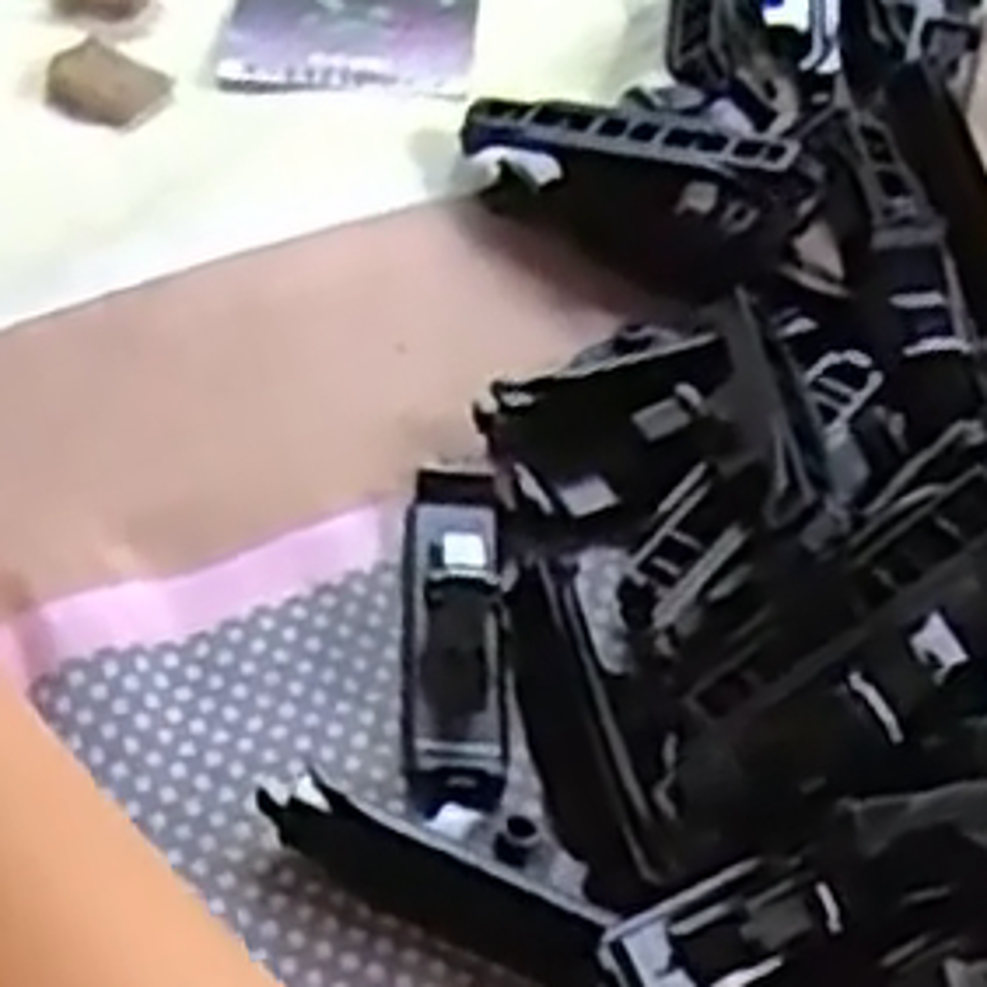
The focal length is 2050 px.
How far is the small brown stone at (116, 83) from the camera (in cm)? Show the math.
Edge pixels: (50, 59), (158, 113)
Physical span ≈ 2.9 cm
Span in the image = √((158 − 50)² + (113 − 59)²) = 121 px
Depth = focal length × physical span ÷ span in the image = 2050 × 2.9 ÷ 121 = 49.1 cm
